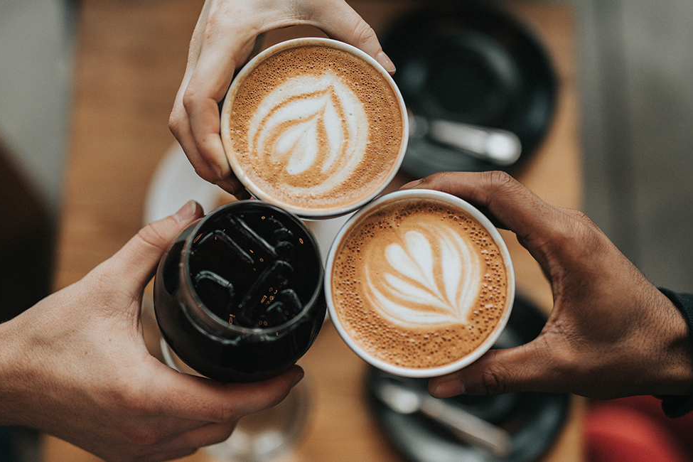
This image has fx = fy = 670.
- Measure the width of the cup rim near (447, 366) from the image. Roughly is fine.
- ~0.09 m.
- Measure the width of the glass tumbler near (240, 292) from the image. Roughly is fine.
- ~0.08 m.
- Measure the width of the white coffee cup near (419, 283) from the image. Roughly is fine.
- ~0.09 m.
- What's the depth to the glass tumbler near (240, 292)? Roughly is fine.
- ~0.30 m.
- Which of the two, the metal spoon near (470, 138) or the cup rim near (447, 366), is further from the camera?
- The metal spoon.
- The white coffee cup near (419, 283) is how far from the cup rim near (447, 366)? Roughly is fine.
- ~0.04 m.
- What is the distance between the glass tumbler near (240, 292) and the metal spoon near (470, 138), measured point to point? Roughly is fine.
- ~0.25 m.
- What's the depth of the white coffee cup near (419, 283) in this frame? Roughly is fine.
- ~0.33 m.
